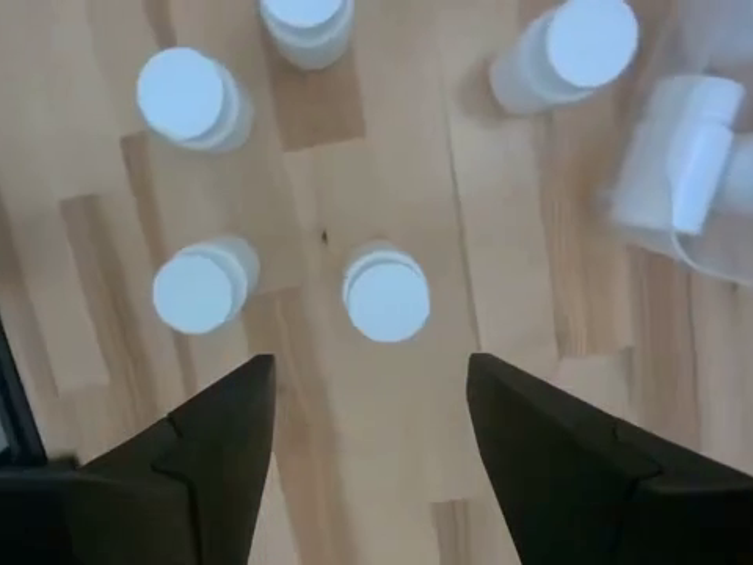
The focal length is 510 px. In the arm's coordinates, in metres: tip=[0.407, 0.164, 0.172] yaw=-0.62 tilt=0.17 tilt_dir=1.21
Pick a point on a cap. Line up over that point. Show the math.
Cap: at (182, 85)
Spot straight below the gripper: (362, 279)
Offset right in the picture ≈ -0.074 m
Offset up in the picture ≈ 0.079 m
Picture right, in the arm's axes = (cos(yaw), sin(yaw)) = (cos(-0.62), sin(-0.62)) = (0.814, -0.581)
Picture up, in the arm's axes = (-sin(yaw), cos(yaw)) = (0.581, 0.814)
Move = offset right · picture right + offset up · picture up = -0.074 · (0.814, -0.581) + 0.079 · (0.581, 0.814) = (-0.014, 0.107) m
New position = tip + move = (0.407, 0.164) + (-0.014, 0.107) = (0.393, 0.271) m
Distance to move = √((-0.014)² + 0.107²) = 0.108 m
Lined up before the move (within 0.02 m)? 0.108 ≥ 0.02, so no
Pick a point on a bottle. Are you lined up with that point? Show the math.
Bottle: at (388, 300)
Spot straight below the gripper: (362, 279)
Offset right in the picture ≈ 0.011 m
Offset up in the picture ≈ -0.009 m
Picture right, in the arm's axes = (cos(yaw), sin(yaw)) = (cos(-0.62), sin(-0.62)) = (0.814, -0.581)
Picture up, in the arm's axes = (-sin(yaw), cos(yaw)) = (0.581, 0.814)
Move = offset right · picture right + offset up · picture up = 0.011 · (0.814, -0.581) + (-0.009) · (0.581, 0.814) = (0.004, -0.014) m
New position = tip + move = (0.407, 0.164) + (0.004, -0.014) = (0.411, 0.150) m
Distance to move = √(0.004² + (-0.014)²) = 0.015 m
Lined up (within 0.02 m)? 0.015 < 0.02, so yes
